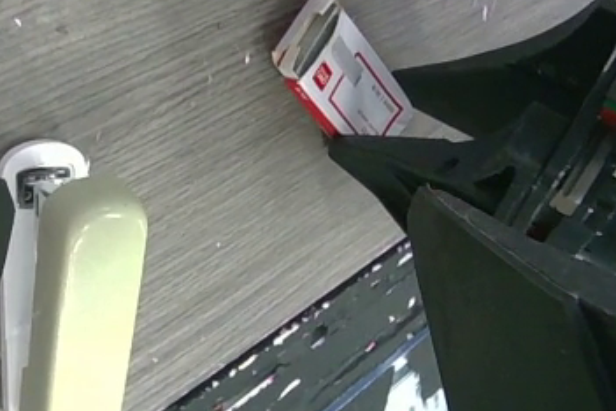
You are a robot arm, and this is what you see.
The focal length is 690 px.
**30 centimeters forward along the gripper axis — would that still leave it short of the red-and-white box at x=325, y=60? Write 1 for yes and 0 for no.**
0

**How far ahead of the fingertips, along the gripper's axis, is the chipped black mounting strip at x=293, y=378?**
3.1 centimeters.

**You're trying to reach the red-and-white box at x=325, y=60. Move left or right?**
Right.

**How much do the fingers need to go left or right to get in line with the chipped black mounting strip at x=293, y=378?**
Right 3.9 centimeters.

